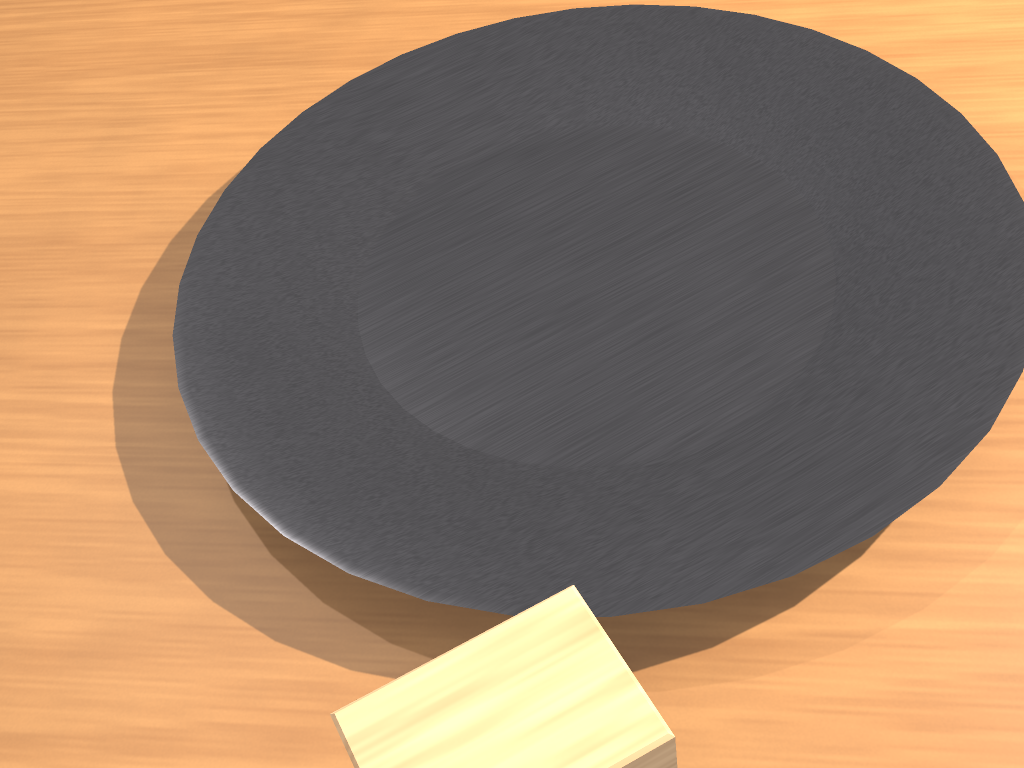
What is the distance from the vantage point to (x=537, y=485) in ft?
1.11

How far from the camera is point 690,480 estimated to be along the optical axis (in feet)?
1.09

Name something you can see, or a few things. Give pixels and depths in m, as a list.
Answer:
- plate [604,310]: 0.382 m

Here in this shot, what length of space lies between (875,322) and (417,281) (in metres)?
0.14

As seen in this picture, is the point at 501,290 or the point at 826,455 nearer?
the point at 826,455

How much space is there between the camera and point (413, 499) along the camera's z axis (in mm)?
335

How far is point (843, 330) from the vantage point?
362 mm

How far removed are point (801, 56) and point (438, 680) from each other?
0.931 ft

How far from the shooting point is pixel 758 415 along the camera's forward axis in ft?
1.14

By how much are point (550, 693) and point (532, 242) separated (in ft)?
0.65

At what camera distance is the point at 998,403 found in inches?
12.71

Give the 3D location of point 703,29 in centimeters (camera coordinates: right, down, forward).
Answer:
(7.0, -13.0, 45.2)

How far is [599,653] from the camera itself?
9.54 inches

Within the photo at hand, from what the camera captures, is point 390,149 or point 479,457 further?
point 390,149

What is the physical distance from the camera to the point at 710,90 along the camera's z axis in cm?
43.8

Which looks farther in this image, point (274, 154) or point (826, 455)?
point (274, 154)

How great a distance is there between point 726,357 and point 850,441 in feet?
0.16

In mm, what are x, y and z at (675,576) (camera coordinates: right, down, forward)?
(40, 47, 303)
